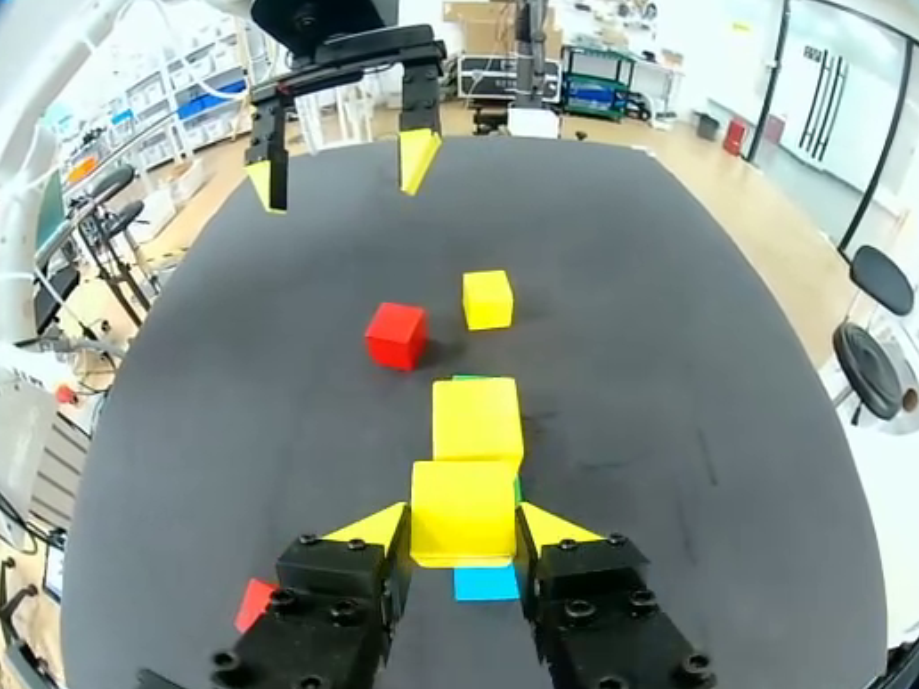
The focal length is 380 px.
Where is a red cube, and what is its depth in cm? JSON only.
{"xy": [396, 335], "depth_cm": 22.9}
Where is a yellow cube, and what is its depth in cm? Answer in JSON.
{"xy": [487, 296], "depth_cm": 25.1}
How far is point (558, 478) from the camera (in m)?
0.204
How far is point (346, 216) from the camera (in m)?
0.364
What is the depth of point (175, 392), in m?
0.231
